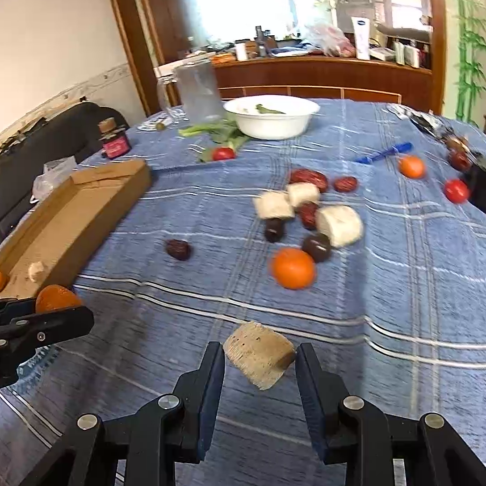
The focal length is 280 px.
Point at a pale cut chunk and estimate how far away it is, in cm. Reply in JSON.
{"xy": [259, 354], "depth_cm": 11.4}
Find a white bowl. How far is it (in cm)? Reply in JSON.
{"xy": [270, 115], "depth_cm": 34.4}
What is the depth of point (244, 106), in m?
0.419
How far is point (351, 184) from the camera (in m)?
0.279
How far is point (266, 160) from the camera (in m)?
0.334
